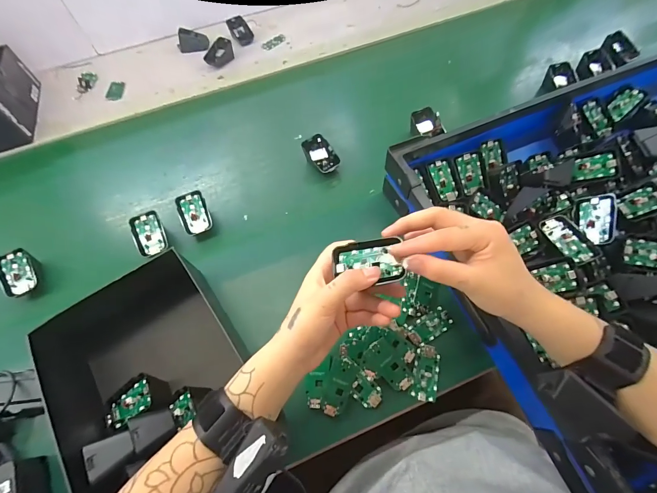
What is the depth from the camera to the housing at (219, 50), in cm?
73.3
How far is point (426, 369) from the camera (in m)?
0.39
